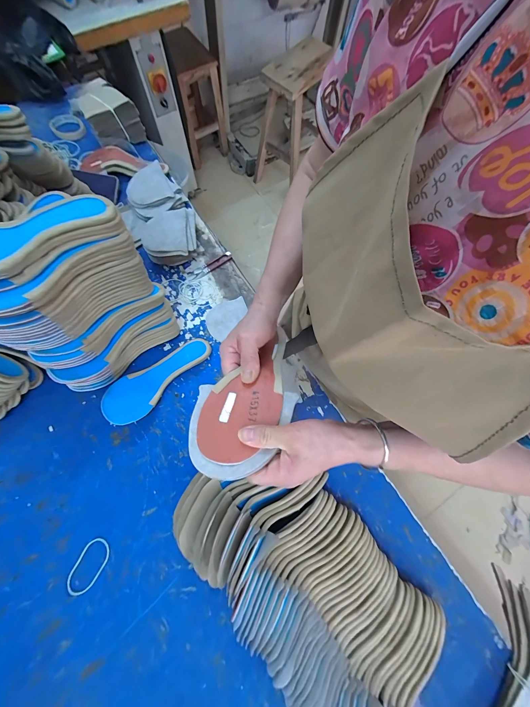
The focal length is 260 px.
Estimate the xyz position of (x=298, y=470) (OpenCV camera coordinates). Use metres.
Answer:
(0.032, 0.113, 0.247)

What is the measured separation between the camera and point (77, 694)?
0.380 m

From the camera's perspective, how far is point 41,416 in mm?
497

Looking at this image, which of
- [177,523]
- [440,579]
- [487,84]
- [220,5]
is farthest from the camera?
[220,5]

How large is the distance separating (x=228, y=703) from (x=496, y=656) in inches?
17.23

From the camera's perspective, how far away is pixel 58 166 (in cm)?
50.1

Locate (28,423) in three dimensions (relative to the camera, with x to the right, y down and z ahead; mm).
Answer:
(-458, 136, 491)

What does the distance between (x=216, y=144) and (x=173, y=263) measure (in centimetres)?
152.6

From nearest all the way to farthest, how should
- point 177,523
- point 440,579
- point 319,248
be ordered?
point 319,248 → point 177,523 → point 440,579

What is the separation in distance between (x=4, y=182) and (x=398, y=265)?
2.021ft

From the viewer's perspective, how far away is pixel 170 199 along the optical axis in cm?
63.8

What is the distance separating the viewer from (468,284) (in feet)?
0.528

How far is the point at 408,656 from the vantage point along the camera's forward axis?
1.210 feet

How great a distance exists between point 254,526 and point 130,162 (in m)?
0.889

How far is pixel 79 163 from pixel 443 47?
0.874 metres

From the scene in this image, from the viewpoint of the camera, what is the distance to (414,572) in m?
0.448

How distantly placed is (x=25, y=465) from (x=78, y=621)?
274mm

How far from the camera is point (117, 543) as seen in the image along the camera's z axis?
44.1cm

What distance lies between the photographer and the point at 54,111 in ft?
2.366

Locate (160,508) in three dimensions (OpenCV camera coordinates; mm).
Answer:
(-192, 283, 462)

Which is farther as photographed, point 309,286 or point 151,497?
point 151,497

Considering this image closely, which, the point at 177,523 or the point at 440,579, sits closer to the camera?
the point at 177,523

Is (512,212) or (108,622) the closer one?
(512,212)
